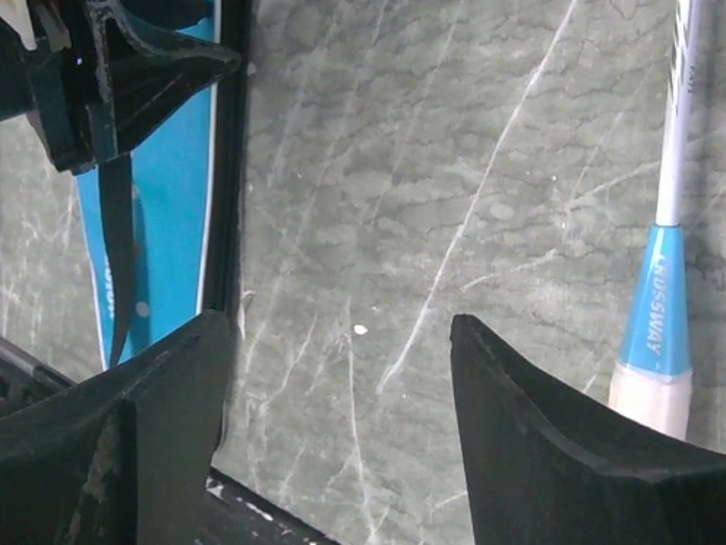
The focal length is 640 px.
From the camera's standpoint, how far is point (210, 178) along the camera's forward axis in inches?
13.38

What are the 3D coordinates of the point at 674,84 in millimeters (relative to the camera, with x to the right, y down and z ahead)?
(95, -58, 191)

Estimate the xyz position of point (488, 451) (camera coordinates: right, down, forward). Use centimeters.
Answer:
(2.0, 2.8, 10.2)

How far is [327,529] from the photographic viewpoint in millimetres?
369

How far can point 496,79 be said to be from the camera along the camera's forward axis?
0.242 m

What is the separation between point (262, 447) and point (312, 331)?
0.314 ft

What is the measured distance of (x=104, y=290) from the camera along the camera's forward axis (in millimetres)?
418

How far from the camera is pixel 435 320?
0.287m

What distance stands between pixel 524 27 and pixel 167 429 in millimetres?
196

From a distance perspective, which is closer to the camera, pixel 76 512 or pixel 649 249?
pixel 76 512

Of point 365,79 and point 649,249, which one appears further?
point 365,79

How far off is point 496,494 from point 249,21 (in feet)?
0.912

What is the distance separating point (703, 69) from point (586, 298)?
0.089 m

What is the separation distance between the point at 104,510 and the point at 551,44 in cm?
21.1

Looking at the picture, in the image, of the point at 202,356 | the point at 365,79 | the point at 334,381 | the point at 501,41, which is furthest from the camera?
the point at 334,381

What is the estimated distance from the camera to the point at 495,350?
11.3 cm

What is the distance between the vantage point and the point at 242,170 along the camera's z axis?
340mm

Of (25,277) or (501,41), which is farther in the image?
(25,277)

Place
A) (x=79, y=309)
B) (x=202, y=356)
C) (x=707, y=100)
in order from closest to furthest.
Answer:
(x=202, y=356), (x=707, y=100), (x=79, y=309)

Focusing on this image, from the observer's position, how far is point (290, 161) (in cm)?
31.7

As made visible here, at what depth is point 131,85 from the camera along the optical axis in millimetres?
262

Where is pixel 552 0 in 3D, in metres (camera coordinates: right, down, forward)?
(0.068, -0.097, 0.222)

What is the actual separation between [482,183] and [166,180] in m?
0.195
